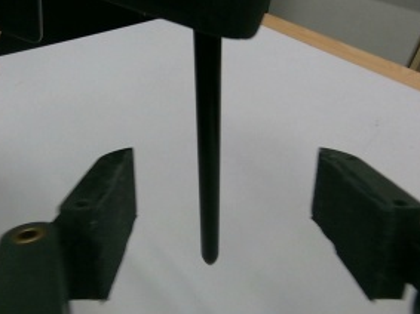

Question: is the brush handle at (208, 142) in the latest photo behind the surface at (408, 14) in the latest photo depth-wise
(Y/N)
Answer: N

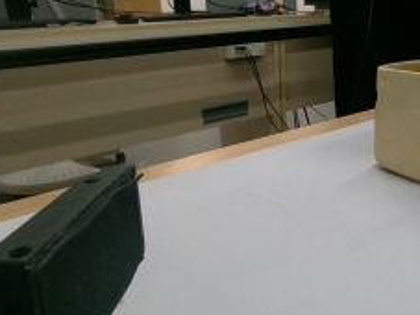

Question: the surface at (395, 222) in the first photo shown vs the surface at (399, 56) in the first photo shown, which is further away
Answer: surface at (399, 56) in the first photo shown

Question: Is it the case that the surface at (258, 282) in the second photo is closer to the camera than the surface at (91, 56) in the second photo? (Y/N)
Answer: Y

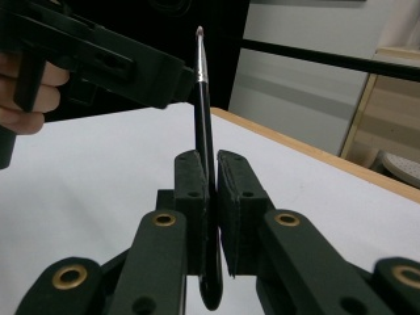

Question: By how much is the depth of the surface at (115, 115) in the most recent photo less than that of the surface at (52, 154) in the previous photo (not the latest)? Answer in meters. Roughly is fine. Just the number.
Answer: 0.92

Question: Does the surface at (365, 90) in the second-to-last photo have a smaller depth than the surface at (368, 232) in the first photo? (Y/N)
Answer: N

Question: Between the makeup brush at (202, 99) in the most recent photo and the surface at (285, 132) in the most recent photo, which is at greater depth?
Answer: surface at (285, 132) in the most recent photo

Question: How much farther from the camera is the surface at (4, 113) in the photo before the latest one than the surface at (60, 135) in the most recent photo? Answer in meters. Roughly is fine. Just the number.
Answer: 0.92

